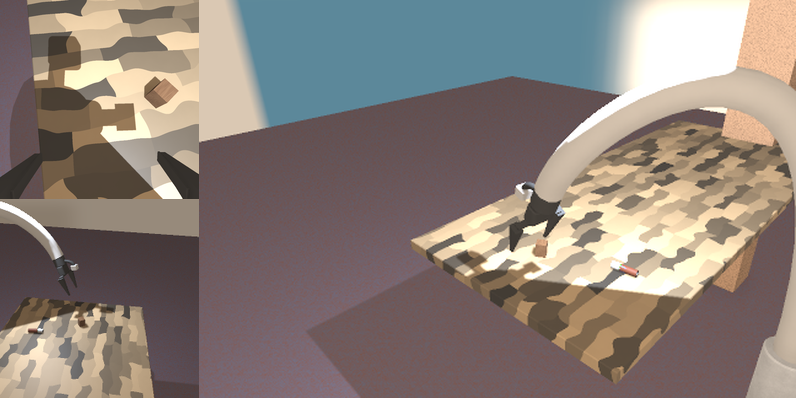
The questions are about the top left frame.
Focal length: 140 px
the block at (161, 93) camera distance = 20.4 cm.
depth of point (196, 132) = 22.9 cm.
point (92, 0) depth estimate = 29.4 cm.
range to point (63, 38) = 26.3 cm.
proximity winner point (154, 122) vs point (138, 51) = Point (154, 122).
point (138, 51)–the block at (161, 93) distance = 10.5 cm.
